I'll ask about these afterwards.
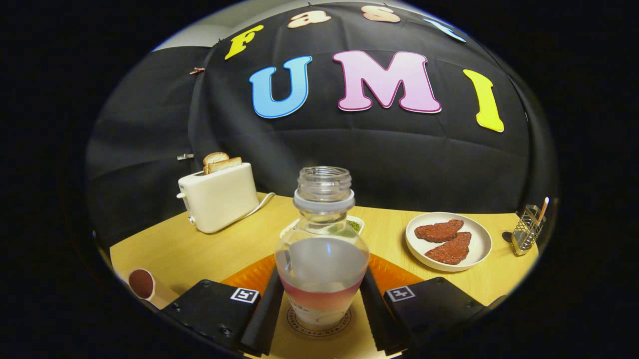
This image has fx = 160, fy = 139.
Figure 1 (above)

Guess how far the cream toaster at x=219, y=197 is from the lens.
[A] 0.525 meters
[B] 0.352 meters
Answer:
B
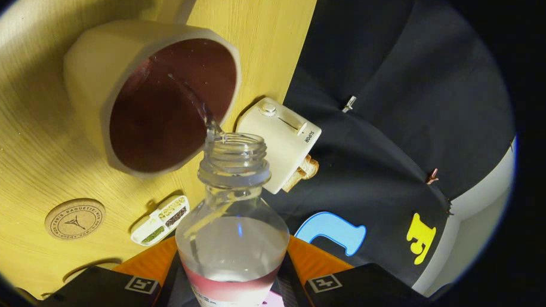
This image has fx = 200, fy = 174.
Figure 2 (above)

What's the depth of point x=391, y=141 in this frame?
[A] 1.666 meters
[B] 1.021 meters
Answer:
B
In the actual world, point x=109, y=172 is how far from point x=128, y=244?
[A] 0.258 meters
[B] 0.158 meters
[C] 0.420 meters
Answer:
A
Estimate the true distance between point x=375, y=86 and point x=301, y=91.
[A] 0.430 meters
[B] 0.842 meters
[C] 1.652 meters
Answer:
A
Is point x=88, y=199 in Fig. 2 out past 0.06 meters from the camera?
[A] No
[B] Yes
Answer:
B
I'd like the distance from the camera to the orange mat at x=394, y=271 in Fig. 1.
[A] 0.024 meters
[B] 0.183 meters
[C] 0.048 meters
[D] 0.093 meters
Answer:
D
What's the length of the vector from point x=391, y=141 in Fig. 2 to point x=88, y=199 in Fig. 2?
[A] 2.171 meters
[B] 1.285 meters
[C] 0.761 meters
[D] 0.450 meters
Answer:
B
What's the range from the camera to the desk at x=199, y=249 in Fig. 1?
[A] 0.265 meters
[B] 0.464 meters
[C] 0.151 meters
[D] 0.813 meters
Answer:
A
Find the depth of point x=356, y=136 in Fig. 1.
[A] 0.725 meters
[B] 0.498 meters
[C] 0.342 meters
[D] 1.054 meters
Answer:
B
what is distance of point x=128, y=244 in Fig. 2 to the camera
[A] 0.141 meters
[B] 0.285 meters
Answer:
B
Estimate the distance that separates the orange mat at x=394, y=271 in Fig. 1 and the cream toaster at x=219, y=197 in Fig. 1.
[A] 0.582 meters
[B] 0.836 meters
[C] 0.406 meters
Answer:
C
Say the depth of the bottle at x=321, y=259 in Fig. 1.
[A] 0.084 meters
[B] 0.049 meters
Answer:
A
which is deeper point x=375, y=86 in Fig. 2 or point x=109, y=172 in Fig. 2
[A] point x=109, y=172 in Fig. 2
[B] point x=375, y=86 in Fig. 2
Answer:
B
